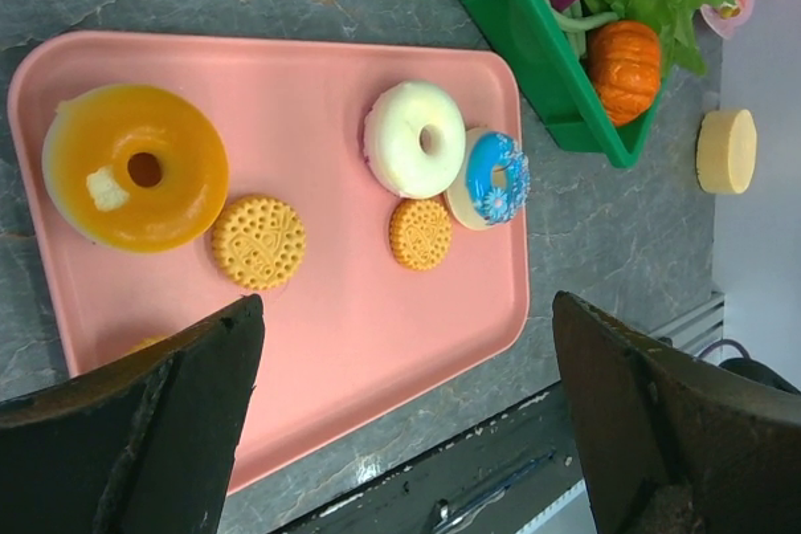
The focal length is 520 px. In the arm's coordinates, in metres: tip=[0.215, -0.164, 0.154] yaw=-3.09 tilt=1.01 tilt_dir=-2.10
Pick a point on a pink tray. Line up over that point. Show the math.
Pink tray: at (368, 333)
Going straight down, the gripper lands at: (224, 264)
Gap right in the image ≈ 0.094 m
Gap up in the image ≈ -0.053 m
Image right, in the arm's axes = (cos(yaw), sin(yaw)) = (cos(-3.09), sin(-3.09)) = (-0.999, -0.052)
Image up, in the arm's axes = (-sin(yaw), cos(yaw)) = (0.052, -0.999)
Move = gap right × image right + gap up × image up = 0.094 × (-0.999, -0.052) + (-0.053) × (0.052, -0.999) = (-0.097, 0.048) m
New position = tip + move = (0.215, -0.164) + (-0.097, 0.048) = (0.118, -0.116) m
Distance to move = √((-0.097)² + 0.048²) = 0.108 m
Already lined up (within 0.02 m)? 0.108 ≥ 0.02, so no
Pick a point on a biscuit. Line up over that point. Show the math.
Biscuit: at (260, 233)
Going straight down, the gripper lands at: (224, 264)
Gap right in the image ≈ 0.018 m
Gap up in the image ≈ 0.014 m
Image right, in the arm's axes = (cos(yaw), sin(yaw)) = (cos(-3.09), sin(-3.09)) = (-0.999, -0.052)
Image up, in the arm's axes = (-sin(yaw), cos(yaw)) = (0.052, -0.999)
Move = gap right × image right + gap up × image up = 0.018 × (-0.999, -0.052) + 0.014 × (0.052, -0.999) = (-0.017, -0.015) m
New position = tip + move = (0.215, -0.164) + (-0.017, -0.015) = (0.198, -0.179) m
Distance to move = √((-0.017)² + (-0.015)²) = 0.023 m
Already lined up (within 0.02 m)? 0.023 ≥ 0.02, so no
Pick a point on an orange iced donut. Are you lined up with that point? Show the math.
Orange iced donut: at (135, 164)
Going straight down, the gripper lands at: (224, 264)
Gap right in the image ≈ -0.042 m
Gap up in the image ≈ 0.044 m
Image right, in the arm's axes = (cos(yaw), sin(yaw)) = (cos(-3.09), sin(-3.09)) = (-0.999, -0.052)
Image up, in the arm's axes = (-sin(yaw), cos(yaw)) = (0.052, -0.999)
Move = gap right × image right + gap up × image up = -0.042 × (-0.999, -0.052) + 0.044 × (0.052, -0.999) = (0.044, -0.042) m
New position = tip + move = (0.215, -0.164) + (0.044, -0.042) = (0.259, -0.206) m
Distance to move = √(0.044² + (-0.042)²) = 0.061 m
Lined up (within 0.02 m)? 0.061 ≥ 0.02, so no
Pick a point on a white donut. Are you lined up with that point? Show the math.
White donut: at (415, 131)
Going straight down, the gripper lands at: (224, 264)
Gap right in the image ≈ 0.103 m
Gap up in the image ≈ 0.069 m
Image right, in the arm's axes = (cos(yaw), sin(yaw)) = (cos(-3.09), sin(-3.09)) = (-0.999, -0.052)
Image up, in the arm's axes = (-sin(yaw), cos(yaw)) = (0.052, -0.999)
Move = gap right × image right + gap up × image up = 0.103 × (-0.999, -0.052) + 0.069 × (0.052, -0.999) = (-0.099, -0.074) m
New position = tip + move = (0.215, -0.164) + (-0.099, -0.074) = (0.116, -0.238) m
Distance to move = √((-0.099)² + (-0.074)²) = 0.124 m
Lined up (within 0.02 m)? 0.124 ≥ 0.02, so no
